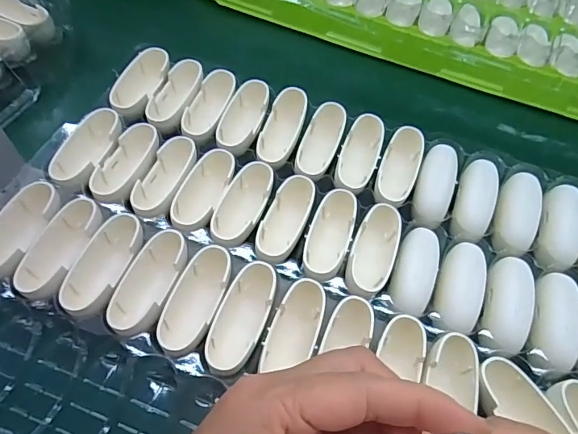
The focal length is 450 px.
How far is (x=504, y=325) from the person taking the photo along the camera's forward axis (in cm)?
27.5

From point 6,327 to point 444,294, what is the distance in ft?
0.90

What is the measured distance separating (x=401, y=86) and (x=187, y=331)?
310 mm

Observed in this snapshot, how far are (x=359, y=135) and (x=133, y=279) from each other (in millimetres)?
206

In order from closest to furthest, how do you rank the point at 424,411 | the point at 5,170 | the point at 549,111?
the point at 424,411
the point at 5,170
the point at 549,111

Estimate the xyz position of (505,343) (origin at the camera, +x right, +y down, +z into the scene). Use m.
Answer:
(0.131, 0.076, 0.272)

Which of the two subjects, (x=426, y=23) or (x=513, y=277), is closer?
(x=513, y=277)

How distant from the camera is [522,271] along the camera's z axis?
0.29m

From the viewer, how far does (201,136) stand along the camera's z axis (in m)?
0.34

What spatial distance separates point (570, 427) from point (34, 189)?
0.35 meters

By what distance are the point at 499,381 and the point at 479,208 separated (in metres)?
0.12

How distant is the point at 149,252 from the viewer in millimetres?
294

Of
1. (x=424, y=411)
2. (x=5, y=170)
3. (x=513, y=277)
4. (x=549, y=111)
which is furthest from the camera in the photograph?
(x=549, y=111)

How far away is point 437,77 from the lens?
42.9 cm

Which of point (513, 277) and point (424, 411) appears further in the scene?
point (513, 277)

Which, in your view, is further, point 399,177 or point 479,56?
point 479,56

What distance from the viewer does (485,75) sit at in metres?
0.41

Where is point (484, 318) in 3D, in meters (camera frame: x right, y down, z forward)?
(0.124, 0.065, 0.287)

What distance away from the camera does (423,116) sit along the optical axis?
0.45 m

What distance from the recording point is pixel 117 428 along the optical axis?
0.25 meters

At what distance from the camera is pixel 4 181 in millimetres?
326

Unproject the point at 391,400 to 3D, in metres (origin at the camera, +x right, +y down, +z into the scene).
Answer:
(0.035, 0.063, 0.154)

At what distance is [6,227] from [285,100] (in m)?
0.22
